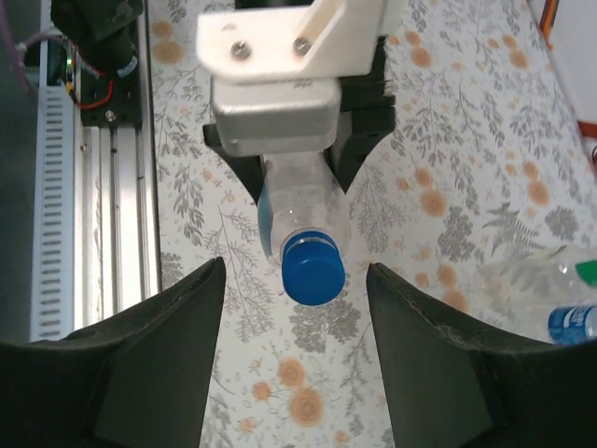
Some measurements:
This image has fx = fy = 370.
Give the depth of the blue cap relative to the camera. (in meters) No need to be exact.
0.17
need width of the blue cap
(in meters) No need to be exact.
0.03
